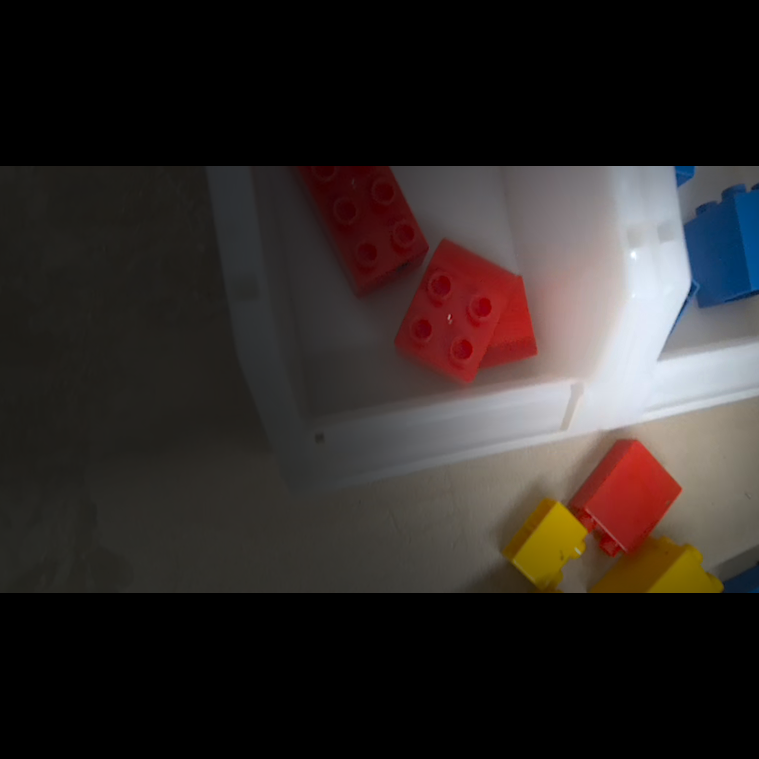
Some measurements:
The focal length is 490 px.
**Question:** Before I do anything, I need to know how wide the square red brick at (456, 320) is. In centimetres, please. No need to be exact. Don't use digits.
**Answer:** Three centimetres

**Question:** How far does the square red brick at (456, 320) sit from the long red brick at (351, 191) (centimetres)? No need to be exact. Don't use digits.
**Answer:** Six centimetres

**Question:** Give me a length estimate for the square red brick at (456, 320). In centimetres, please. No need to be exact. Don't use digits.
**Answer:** Five centimetres

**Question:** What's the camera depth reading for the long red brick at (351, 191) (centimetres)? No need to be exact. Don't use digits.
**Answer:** Nineteen centimetres

